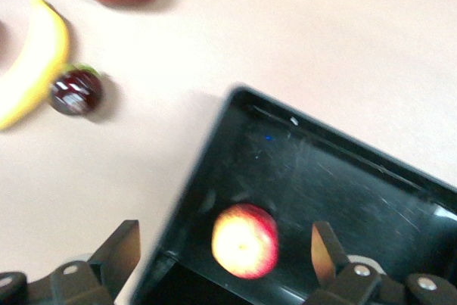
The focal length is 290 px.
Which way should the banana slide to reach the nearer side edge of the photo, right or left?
left
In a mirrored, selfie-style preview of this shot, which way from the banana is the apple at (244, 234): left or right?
left
